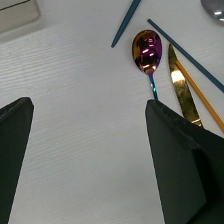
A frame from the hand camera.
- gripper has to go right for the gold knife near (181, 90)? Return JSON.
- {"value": true}
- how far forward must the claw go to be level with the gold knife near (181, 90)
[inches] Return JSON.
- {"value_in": 4.5}
